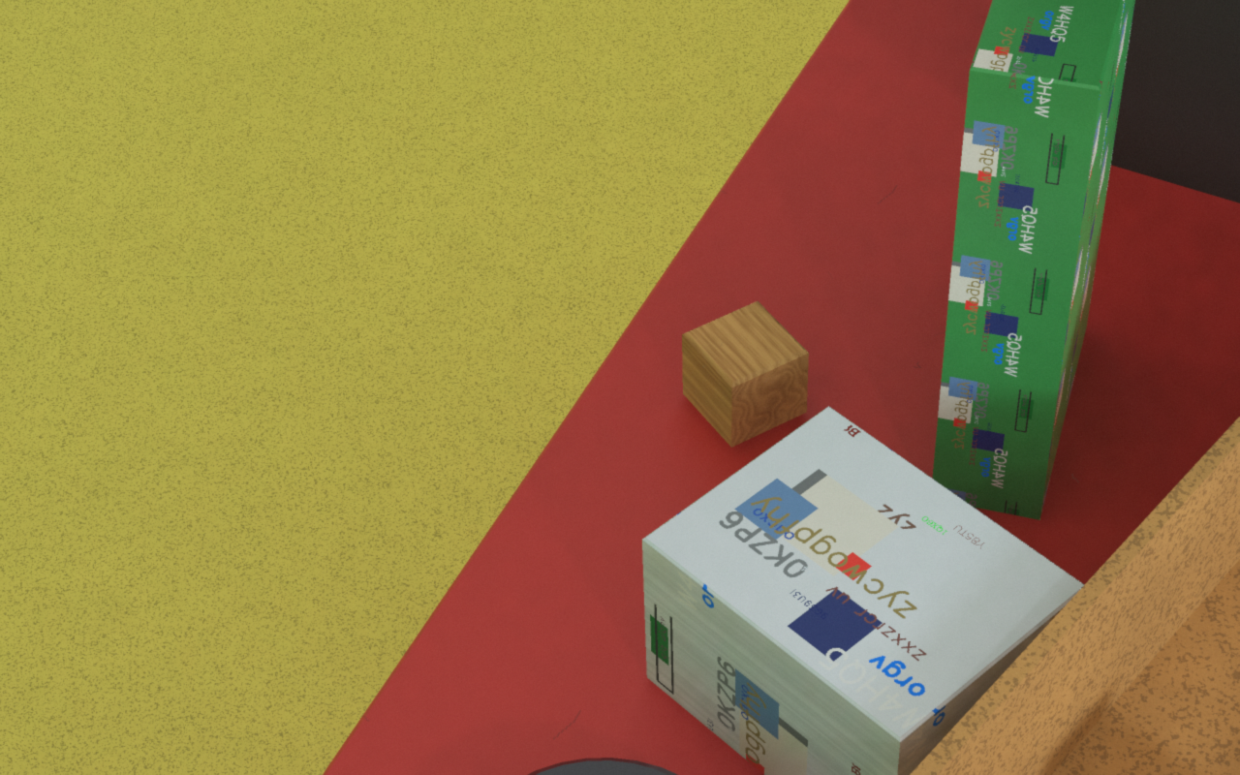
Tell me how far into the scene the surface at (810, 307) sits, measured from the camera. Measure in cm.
86.4 centimetres
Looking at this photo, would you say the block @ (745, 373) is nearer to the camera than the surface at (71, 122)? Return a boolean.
true
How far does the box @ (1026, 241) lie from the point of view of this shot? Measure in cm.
70.6 centimetres
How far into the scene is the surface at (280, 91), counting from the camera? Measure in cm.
198.8 centimetres
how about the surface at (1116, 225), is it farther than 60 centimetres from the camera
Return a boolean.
true
